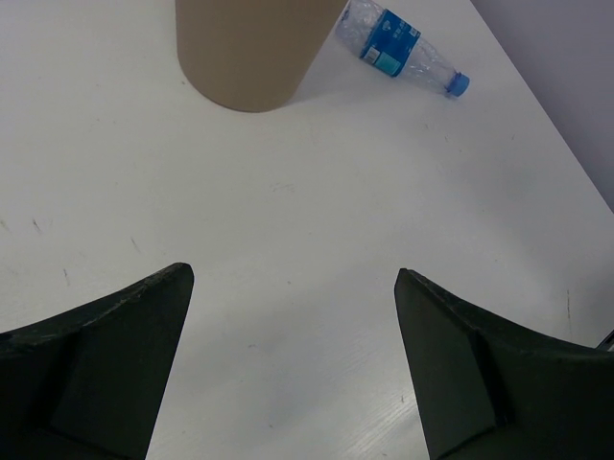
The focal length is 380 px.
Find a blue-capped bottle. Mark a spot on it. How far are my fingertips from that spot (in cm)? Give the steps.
Where the fingertips would meet: pixel (291, 275), depth ≈ 14.9 cm
Blue-capped bottle: pixel (369, 29), depth ≈ 55.2 cm
Ahead = object depth - fingertip depth = 55.2 - 14.9 = 40.3 cm
Right of the fingertips ≈ 9.9 cm
Down from the fingertips ≈ -31.8 cm
Total distance = √(ahead² + right² + down²) = √(40.3² + 9.9² + (-31.8)²) = 52.3 cm
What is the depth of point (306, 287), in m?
0.416
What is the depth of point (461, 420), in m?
0.086
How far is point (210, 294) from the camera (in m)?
0.379
